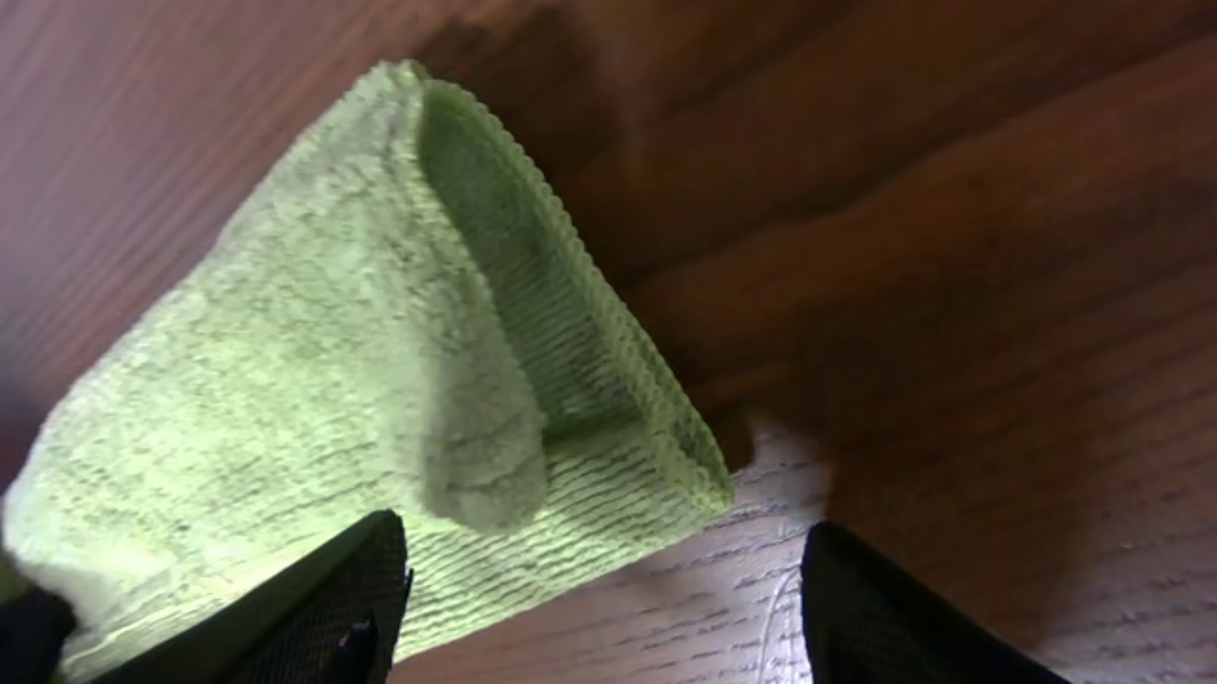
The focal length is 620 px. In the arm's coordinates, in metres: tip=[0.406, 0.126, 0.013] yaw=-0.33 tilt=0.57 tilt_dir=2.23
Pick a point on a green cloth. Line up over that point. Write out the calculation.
Green cloth: pixel (546, 449)
Going straight down, the gripper lands at: (642, 529)
Gap right in the picture ≈ -0.017 m
Gap up in the picture ≈ 0.013 m
Picture right, in the arm's axes = (cos(yaw), sin(yaw)) = (cos(-0.33), sin(-0.33)) = (0.946, -0.324)
Picture up, in the arm's axes = (-sin(yaw), cos(yaw)) = (0.324, 0.946)
Move = gap right × picture right + gap up × picture up = -0.017 × (0.946, -0.324) + 0.013 × (0.324, 0.946) = (-0.012, 0.018) m
New position = tip + move = (0.406, 0.126) + (-0.012, 0.018) = (0.394, 0.144) m
Length of the move = √((-0.012)² + 0.018²) = 0.022 m
Lined up to begin with (within 0.02 m)? 0.022 ≥ 0.02, so no
